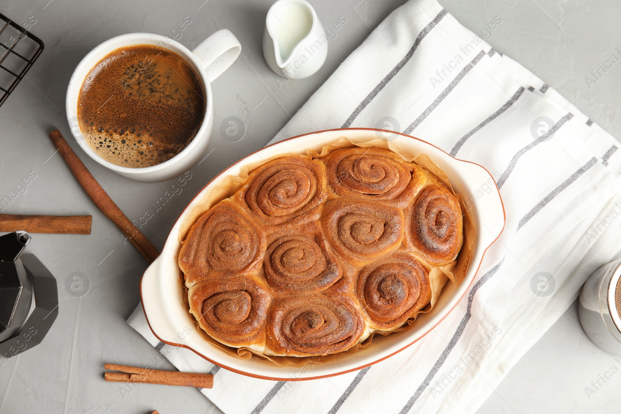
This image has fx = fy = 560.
- Can you estimate how wide the cinnamon stick near [103, 197] actually is? In centimeters, please.
- 1.2 centimeters
- Let's figure out how wide the white coffee cup is.
Options: 20.1 centimeters | 10.6 centimeters | 5.5 centimeters | 2.9 centimeters
- 10.6 centimeters
- Judging from the image, how far is the cinnamon roll near [372, 175] from the white coffee cup near [203, 71]?
Options: 14.2 centimeters | 8.4 centimeters | 5.0 centimeters
- 14.2 centimeters
- Would you say the white ceramic baking dish is wider than 20 centimeters?
Options: Yes | No
- No
- Longest side of the cinnamon stick near [103, 197] — how long?
Options: 4.9 centimeters | 8.2 centimeters | 23.1 centimeters | 13.8 centimeters
- 13.8 centimeters
- How far away from the viewer does the white coffee cup sit?
Options: 86.7 centimeters | 39.9 centimeters
- 39.9 centimeters
- Tell me how long the cinnamon roll near [372, 175] is, end to end.
Options: 7.0 centimeters | 15.3 centimeters
- 7.0 centimeters
- What's the depth to the cinnamon stick near [103, 197]?
Options: 46.6 centimeters | 113.6 centimeters | 72.8 centimeters | 29.9 centimeters
- 46.6 centimeters
